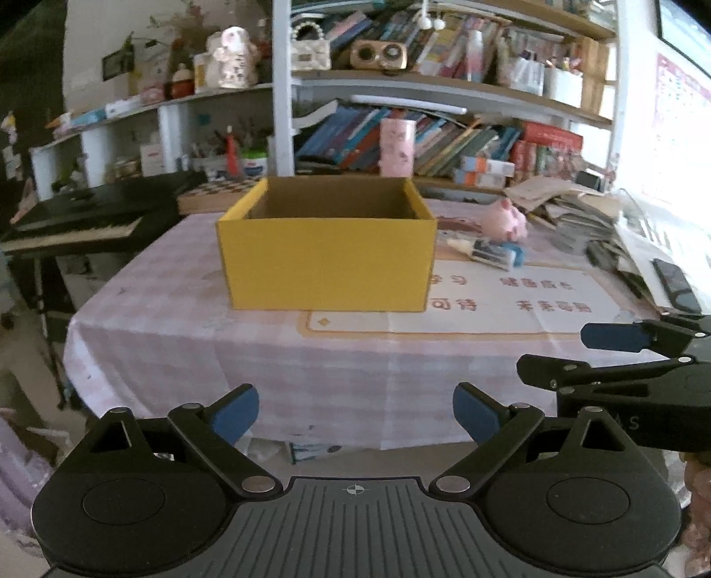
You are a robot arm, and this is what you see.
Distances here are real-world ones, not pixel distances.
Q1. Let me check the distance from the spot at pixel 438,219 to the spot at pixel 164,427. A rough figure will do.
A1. 69 centimeters

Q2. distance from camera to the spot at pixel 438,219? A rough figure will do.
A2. 69 centimeters

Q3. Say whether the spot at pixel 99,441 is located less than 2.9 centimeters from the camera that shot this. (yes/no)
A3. no

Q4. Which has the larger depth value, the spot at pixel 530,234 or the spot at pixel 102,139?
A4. the spot at pixel 102,139

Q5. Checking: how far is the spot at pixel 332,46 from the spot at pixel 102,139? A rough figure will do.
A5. 94 centimeters

